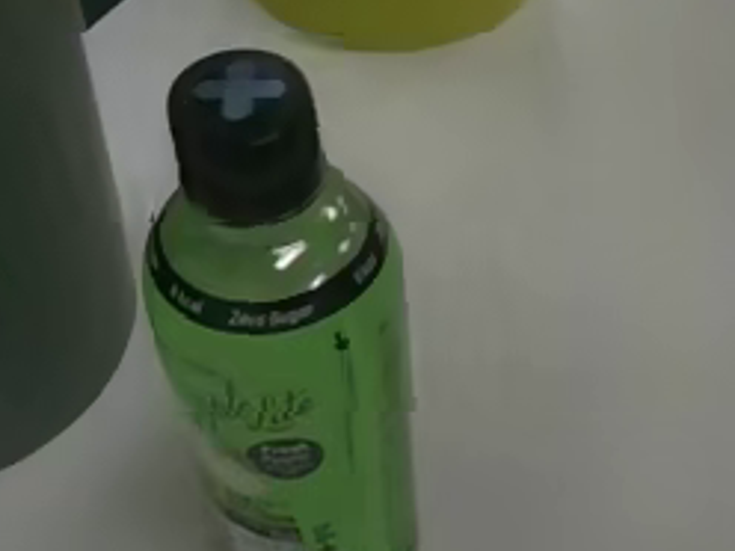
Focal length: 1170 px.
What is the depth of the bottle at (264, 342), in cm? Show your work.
Actual size ≈ 5.9 cm
Opposite edges: (158, 350), (404, 333)
Size in pixels = √((404 − 158)² + (350 − 333)²) = 247 px
Depth = focal length × actual size / size in pixels = 1170 × 5.9 / 247 = 27.9 cm
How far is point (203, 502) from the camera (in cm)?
42.1
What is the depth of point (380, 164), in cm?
51.8
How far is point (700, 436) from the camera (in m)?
0.441
